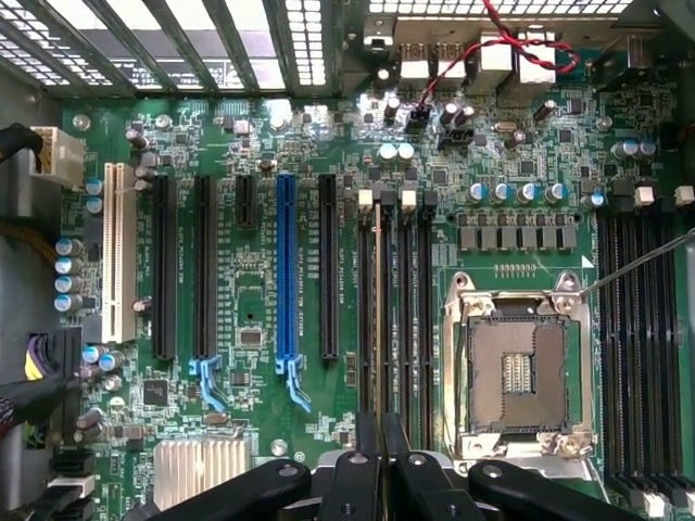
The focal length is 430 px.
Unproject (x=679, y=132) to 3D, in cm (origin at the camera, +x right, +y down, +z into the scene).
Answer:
(17.4, -6.9, 22.1)

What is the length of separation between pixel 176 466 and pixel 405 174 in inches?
7.30

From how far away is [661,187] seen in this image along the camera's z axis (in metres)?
0.22

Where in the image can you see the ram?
[377, 316]

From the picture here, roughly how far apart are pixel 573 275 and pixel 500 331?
0.160 feet

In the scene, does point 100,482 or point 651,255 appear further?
point 100,482

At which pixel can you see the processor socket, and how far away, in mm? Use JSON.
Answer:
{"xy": [516, 369], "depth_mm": 218}

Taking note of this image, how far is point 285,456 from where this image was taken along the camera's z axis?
0.21 m

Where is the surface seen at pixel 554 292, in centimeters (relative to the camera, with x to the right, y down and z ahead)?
(10.7, 1.4, 21.9)

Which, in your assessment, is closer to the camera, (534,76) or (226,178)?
(534,76)

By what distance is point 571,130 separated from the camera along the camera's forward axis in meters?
0.23

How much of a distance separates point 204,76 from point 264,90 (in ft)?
0.10

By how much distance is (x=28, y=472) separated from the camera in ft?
0.66

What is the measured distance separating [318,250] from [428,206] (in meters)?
0.06

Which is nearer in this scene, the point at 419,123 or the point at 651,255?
the point at 651,255

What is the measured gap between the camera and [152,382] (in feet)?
0.70

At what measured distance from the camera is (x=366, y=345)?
0.709 ft

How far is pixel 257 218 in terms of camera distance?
219 millimetres

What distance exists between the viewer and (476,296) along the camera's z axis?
0.712ft
